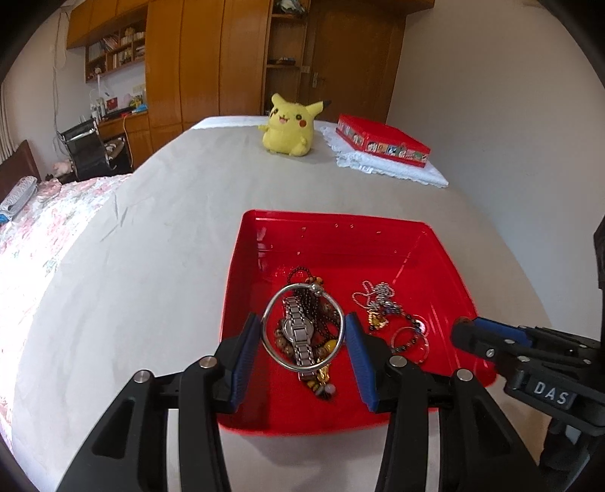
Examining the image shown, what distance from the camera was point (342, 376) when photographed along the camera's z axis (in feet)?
0.68

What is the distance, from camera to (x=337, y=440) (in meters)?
0.16

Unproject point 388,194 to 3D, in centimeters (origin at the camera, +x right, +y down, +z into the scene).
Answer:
(19.1, -14.1, 47.9)

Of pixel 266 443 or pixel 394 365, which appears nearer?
pixel 394 365

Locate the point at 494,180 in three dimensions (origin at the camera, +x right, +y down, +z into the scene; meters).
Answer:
(1.036, -0.419, 0.885)

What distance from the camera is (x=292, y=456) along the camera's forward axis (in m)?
0.15

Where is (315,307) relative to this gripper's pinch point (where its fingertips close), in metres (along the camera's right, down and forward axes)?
(0.014, 0.017, 0.114)

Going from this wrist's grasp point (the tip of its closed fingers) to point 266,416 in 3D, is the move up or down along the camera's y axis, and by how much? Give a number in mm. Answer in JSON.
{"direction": "down", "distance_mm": 108}

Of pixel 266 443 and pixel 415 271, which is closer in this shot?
pixel 266 443

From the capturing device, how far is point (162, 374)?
0.595 feet

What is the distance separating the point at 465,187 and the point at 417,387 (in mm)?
1535

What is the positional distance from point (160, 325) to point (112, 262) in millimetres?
152

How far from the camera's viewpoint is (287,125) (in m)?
0.48

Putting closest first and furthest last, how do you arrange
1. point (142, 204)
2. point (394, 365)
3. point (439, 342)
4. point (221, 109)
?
point (394, 365)
point (439, 342)
point (142, 204)
point (221, 109)

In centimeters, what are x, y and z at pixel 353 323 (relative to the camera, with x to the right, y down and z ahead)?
(2.4, 3.2, 10.7)

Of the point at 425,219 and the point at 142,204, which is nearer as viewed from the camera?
the point at 142,204

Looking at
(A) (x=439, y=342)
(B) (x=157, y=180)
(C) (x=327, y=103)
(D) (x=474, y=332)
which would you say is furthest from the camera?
(C) (x=327, y=103)

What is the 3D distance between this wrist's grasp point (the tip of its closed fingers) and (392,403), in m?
0.07

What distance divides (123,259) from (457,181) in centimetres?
166.4

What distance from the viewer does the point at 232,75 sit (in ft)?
4.55

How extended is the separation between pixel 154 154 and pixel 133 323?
552 millimetres

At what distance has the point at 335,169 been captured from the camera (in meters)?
0.53

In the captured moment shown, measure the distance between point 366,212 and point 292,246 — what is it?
0.18m

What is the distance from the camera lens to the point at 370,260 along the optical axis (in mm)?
322

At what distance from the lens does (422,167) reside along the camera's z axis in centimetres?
62.6

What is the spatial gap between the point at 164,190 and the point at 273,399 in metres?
0.42

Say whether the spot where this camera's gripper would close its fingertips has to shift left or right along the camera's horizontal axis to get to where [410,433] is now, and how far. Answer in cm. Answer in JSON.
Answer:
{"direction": "right", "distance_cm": 2.9}
